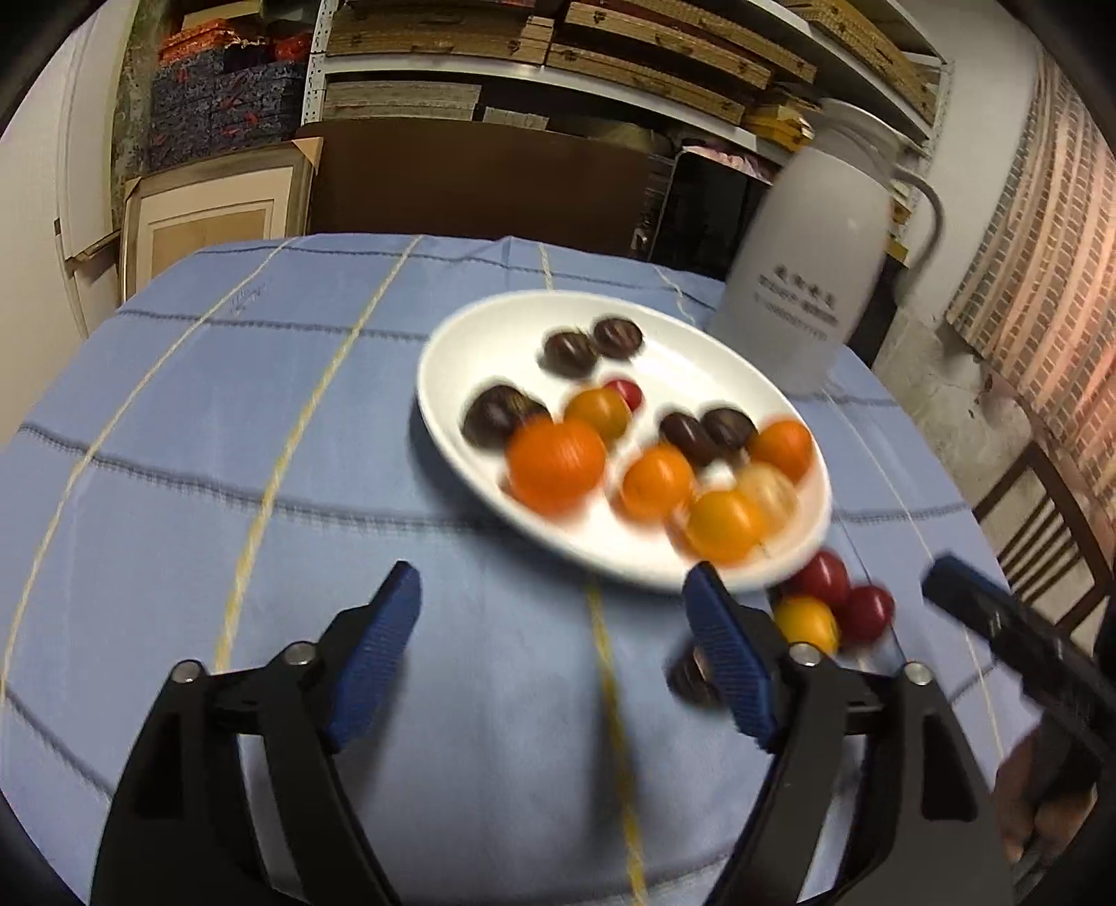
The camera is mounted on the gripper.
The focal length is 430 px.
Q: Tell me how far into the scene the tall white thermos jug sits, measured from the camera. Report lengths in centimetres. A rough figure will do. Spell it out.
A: twenty-nine centimetres
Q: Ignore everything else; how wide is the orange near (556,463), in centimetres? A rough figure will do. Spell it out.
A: four centimetres
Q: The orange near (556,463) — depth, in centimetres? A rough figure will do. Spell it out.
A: eighteen centimetres
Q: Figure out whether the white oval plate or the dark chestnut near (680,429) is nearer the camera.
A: the dark chestnut
